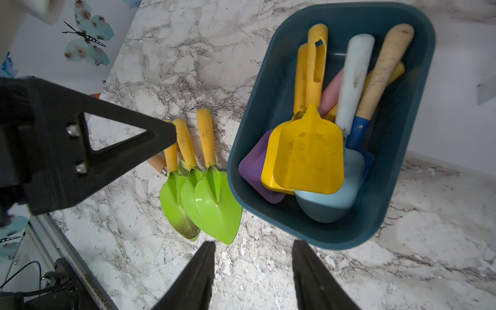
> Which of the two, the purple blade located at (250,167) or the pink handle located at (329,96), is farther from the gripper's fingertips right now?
pink handle
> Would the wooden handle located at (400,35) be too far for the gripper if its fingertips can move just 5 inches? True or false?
True
